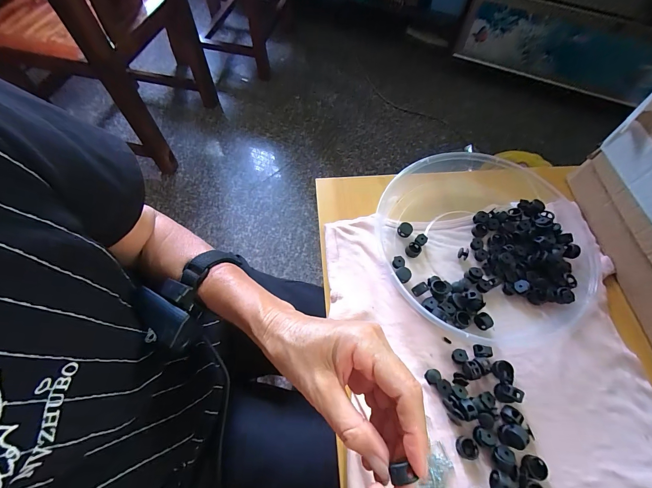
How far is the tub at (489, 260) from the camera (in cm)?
34.8
